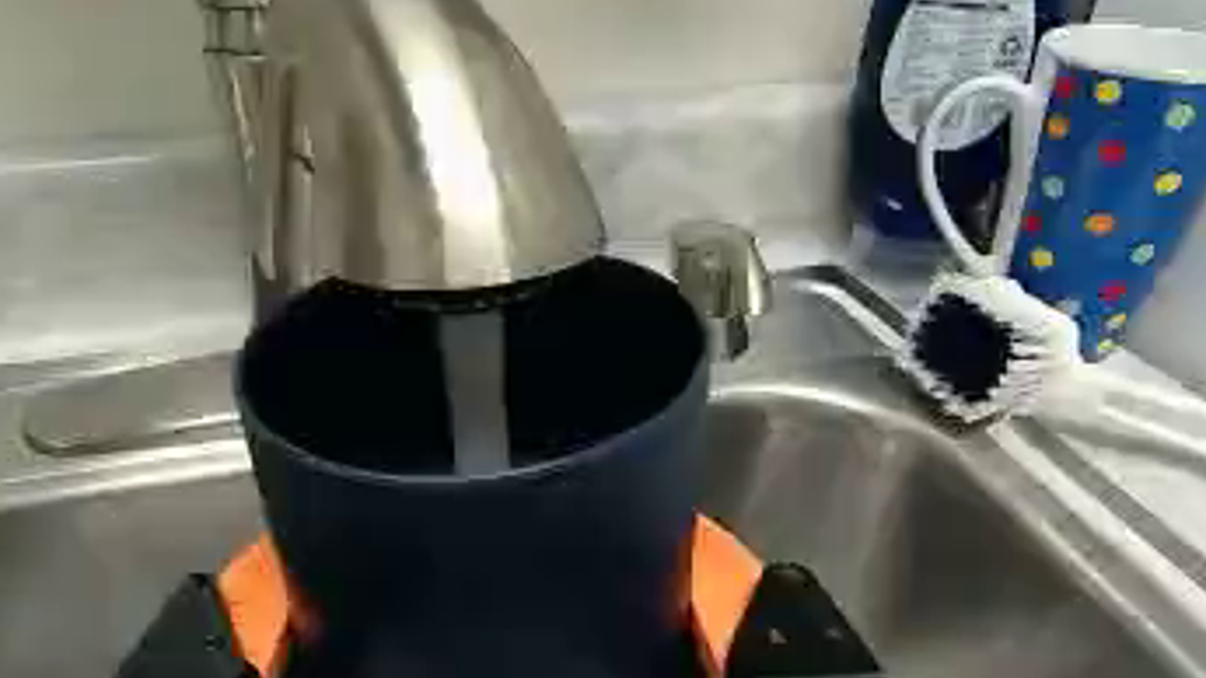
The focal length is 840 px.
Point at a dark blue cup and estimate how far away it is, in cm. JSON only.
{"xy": [1134, 113], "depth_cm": 33.7}
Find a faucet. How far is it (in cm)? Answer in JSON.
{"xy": [403, 148], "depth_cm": 14.3}
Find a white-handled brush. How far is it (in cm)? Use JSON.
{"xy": [994, 351], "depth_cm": 35.4}
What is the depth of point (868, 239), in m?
0.48
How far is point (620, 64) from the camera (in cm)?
45.6
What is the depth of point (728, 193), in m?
0.48
